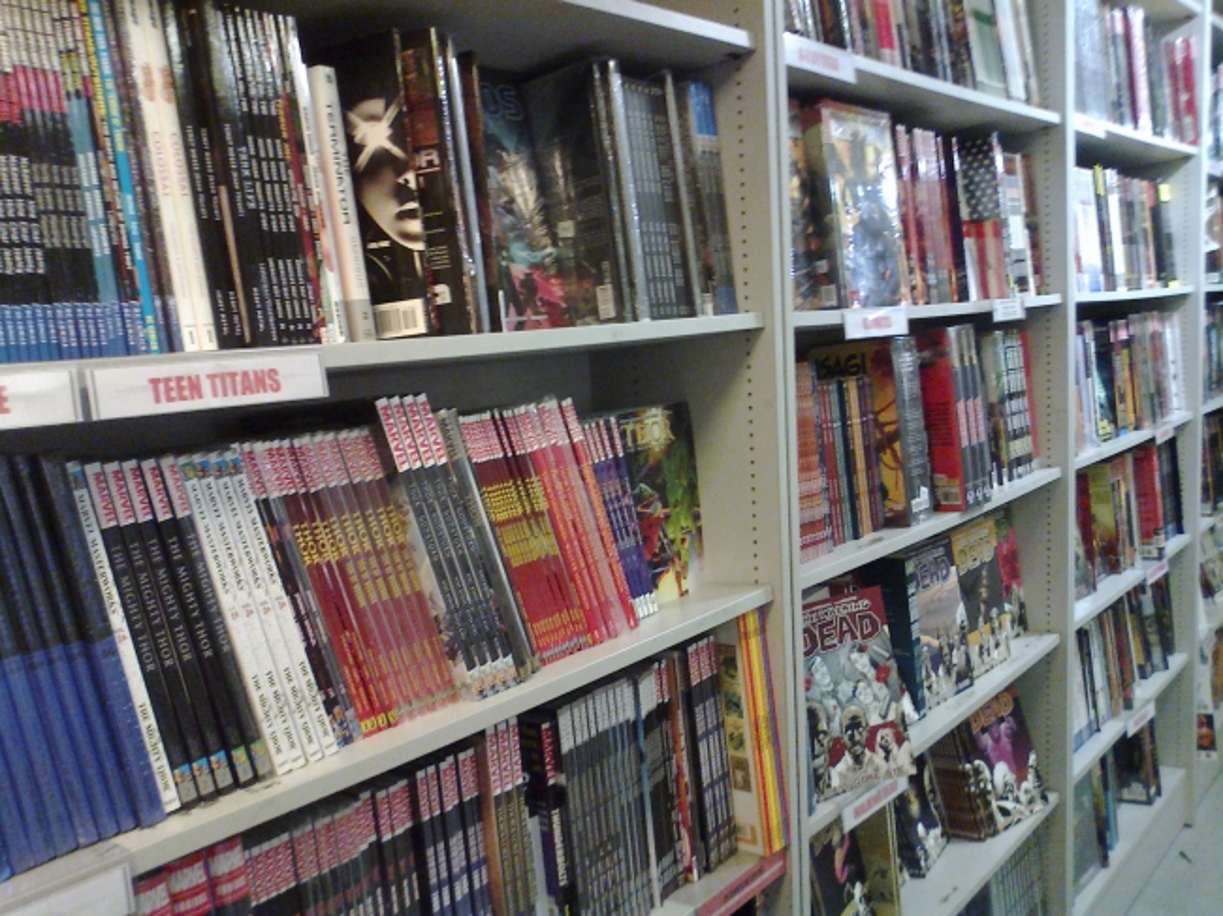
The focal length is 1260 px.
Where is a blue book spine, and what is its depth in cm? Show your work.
Location: (74, 653)
Edge pixels: (21, 458), (123, 830)
Size in the image = sqrt((123 - 21)^2 + (830 - 458)^2) = 386 px
Real size: about 27.6 cm
Distance = focal length * real size / size in the image = 1260 * 27.6 / 386 = 90.1 cm
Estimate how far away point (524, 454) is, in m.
1.180
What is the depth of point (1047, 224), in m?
1.851
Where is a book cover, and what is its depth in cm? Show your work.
Location: (853, 694)
Edge pixels: (845, 595), (858, 787)
Size in the image = sqrt((858 - 845)^2 + (787 - 595)^2) = 192 px
Real size: about 23.0 cm
Distance = focal length * real size / size in the image = 1260 * 23.0 / 192 = 150.9 cm
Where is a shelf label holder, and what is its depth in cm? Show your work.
Location: (206, 384)
Edge pixels: (89, 394), (324, 373)
Size in the image = sqrt((324 - 89)^2 + (394 - 373)^2) = 236 px
Real size: about 17.0 cm
Distance = focal length * real size / size in the image = 1260 * 17.0 / 236 = 90.8 cm
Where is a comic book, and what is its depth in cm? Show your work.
Location: (518, 213)
Edge pixels: (495, 70), (539, 328)
Size in the image = sqrt((539 - 495)^2 + (328 - 70)^2) = 262 px
Real size: about 26.3 cm
Distance = focal length * real size / size in the image = 1260 * 26.3 / 262 = 126.5 cm
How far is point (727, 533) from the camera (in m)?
1.403
